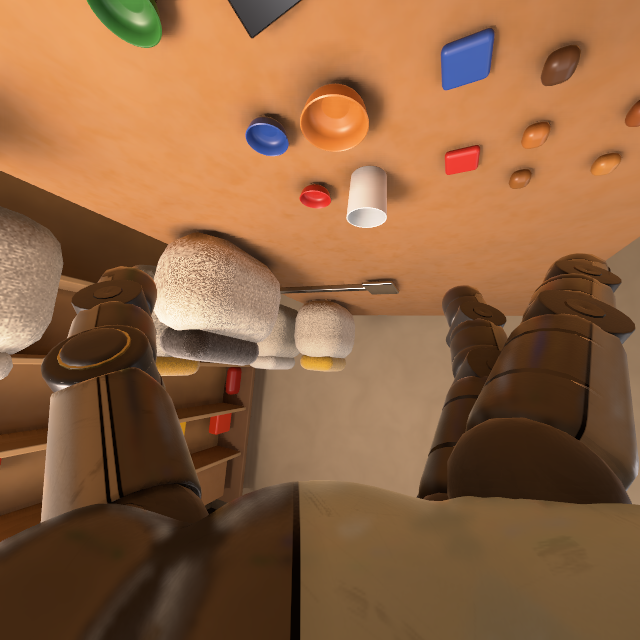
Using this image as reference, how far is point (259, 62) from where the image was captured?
0.365 meters

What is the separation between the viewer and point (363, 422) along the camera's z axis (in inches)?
109.64

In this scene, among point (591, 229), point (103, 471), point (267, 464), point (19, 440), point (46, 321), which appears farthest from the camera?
point (267, 464)

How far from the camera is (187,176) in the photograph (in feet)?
2.028

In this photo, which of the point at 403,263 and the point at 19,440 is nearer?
the point at 403,263

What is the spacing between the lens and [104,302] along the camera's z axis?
11.5 centimetres

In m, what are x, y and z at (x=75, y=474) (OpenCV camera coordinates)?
(-0.053, 0.033, 0.060)

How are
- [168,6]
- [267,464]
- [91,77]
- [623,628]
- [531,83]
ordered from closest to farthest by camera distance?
[623,628], [168,6], [531,83], [91,77], [267,464]

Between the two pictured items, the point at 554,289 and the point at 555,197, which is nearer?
the point at 554,289

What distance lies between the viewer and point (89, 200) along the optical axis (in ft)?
2.480

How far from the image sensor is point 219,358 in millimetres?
925

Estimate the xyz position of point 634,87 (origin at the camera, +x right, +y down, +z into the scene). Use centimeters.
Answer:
(40.5, -29.9, 36.1)

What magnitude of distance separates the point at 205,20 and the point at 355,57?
0.179 meters

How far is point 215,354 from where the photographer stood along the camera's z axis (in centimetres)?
89.4

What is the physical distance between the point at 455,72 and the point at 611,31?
0.156 m

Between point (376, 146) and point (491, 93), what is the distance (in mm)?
174

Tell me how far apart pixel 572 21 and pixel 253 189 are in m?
0.549

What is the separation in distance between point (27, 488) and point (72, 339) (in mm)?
2510

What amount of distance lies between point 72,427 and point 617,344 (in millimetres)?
136

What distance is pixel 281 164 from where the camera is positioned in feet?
1.825

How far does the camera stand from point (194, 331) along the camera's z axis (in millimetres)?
849

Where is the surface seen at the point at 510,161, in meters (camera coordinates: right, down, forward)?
(0.342, -0.284, 0.503)

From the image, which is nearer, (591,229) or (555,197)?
(555,197)
